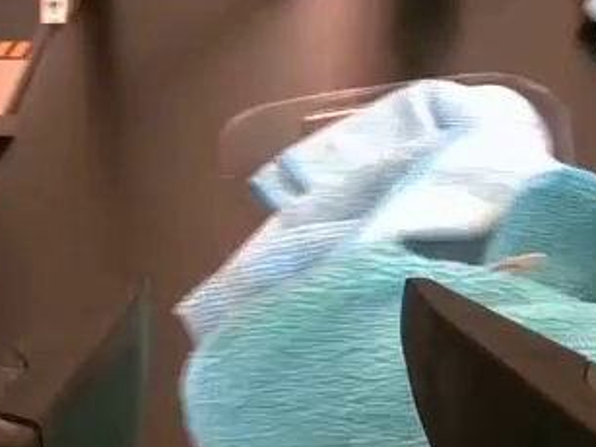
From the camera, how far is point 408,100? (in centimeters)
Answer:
Around 30.2 centimeters.
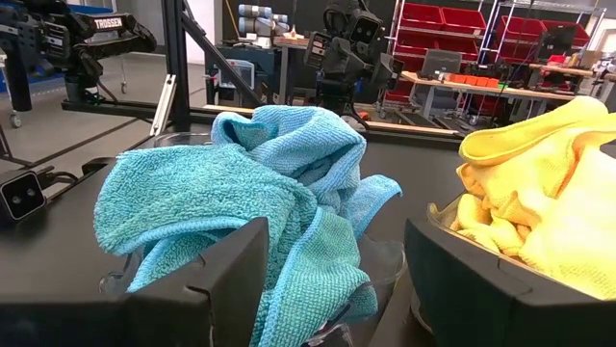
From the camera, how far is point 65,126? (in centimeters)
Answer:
Around 311.1 centimeters.
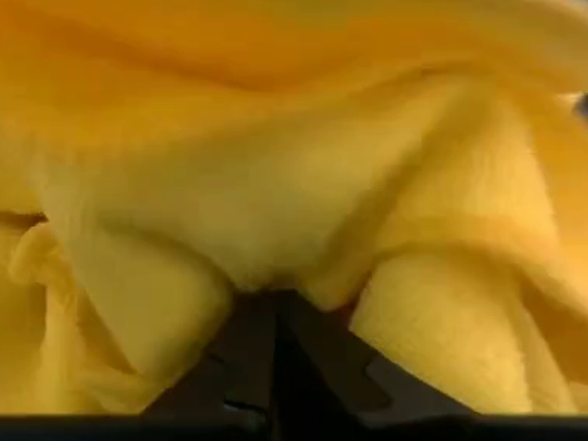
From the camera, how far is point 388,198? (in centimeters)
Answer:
Around 10.1 centimeters.
